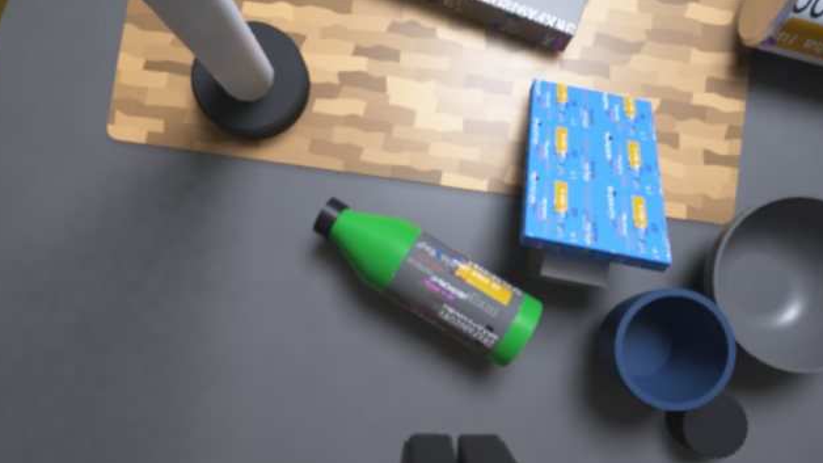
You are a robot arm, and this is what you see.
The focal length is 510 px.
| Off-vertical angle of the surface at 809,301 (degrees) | 51 deg |
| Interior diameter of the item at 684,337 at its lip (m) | 0.07 metres |
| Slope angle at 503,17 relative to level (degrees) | 89 deg |
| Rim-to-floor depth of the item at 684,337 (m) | 0.06 metres |
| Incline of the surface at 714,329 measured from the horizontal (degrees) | 87 deg |
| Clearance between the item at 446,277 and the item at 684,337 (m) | 0.05 metres |
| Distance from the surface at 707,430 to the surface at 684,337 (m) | 0.07 metres |
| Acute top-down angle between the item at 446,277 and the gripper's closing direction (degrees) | 31 deg |
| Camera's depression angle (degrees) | 83 deg |
